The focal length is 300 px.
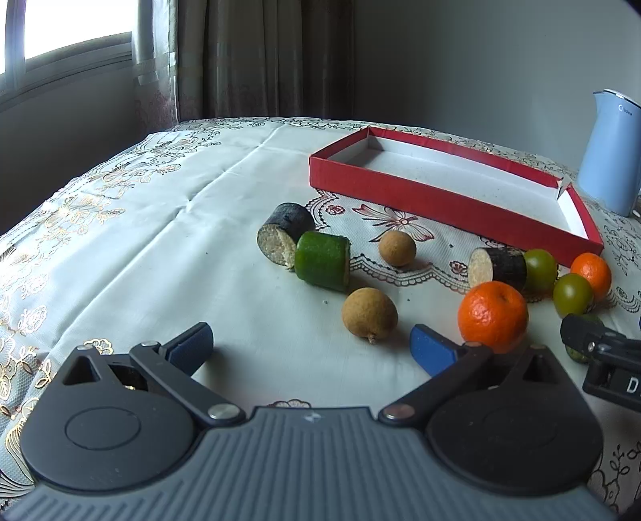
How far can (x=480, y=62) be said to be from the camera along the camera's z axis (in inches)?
32.35

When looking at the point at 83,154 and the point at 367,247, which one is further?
the point at 83,154

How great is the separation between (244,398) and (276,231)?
107 millimetres

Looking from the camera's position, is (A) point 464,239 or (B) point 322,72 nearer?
(A) point 464,239

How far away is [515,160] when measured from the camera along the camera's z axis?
19.18 inches

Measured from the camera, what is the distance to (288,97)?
914mm

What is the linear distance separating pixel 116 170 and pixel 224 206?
0.259 meters

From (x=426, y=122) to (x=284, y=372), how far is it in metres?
1.223

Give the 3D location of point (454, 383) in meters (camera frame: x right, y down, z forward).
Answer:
(0.039, 0.036, 0.071)

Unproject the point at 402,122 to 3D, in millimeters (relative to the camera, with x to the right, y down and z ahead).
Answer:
(388, -563, 1153)

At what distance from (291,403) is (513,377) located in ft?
0.318

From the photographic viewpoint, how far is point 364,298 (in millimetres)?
152

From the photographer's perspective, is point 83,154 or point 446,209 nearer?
point 446,209

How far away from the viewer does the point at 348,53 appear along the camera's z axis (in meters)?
1.104

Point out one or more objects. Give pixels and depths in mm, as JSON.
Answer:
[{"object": "smaller longan", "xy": [397, 248], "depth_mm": 203}, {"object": "brown longan", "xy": [369, 315], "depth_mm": 148}, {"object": "mandarin", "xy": [493, 315], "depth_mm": 135}]

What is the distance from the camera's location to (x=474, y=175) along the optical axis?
361 mm

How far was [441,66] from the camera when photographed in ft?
3.044

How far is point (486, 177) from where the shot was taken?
0.358 metres
